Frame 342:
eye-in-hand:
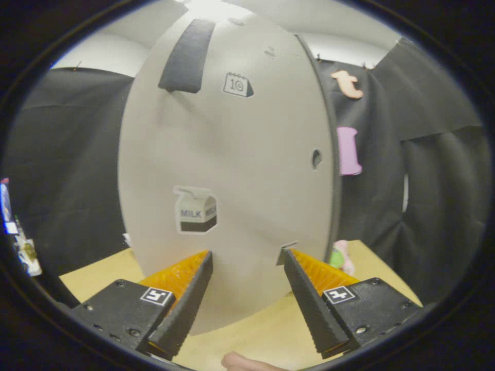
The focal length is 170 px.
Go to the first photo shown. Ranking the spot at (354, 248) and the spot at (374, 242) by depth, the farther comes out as the spot at (374, 242).
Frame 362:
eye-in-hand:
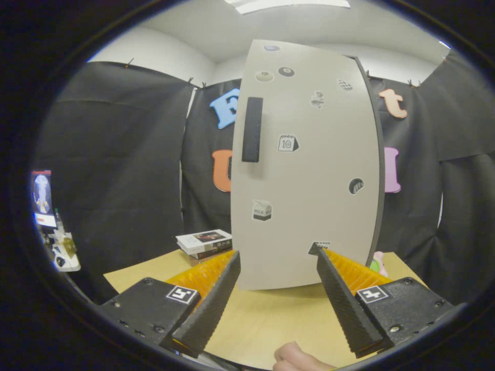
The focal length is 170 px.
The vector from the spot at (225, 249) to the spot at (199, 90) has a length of 1352 mm.
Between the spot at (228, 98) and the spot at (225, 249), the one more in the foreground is the spot at (225, 249).
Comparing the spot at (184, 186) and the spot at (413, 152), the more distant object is the spot at (184, 186).
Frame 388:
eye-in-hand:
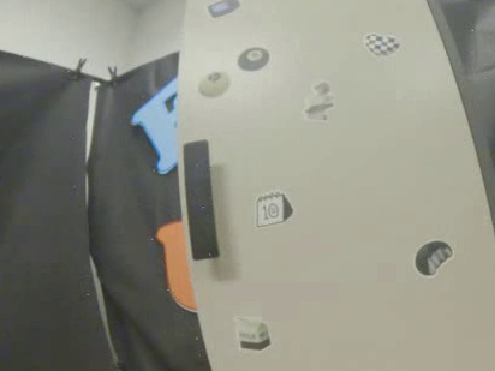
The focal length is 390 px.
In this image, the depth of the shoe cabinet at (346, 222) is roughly 416 mm.
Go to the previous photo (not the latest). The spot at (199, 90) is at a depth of 1133 mm.
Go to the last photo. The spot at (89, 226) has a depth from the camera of 1214 mm.
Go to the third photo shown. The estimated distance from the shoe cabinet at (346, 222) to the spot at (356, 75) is 216 mm.
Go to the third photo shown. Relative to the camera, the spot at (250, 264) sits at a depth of 437 mm.
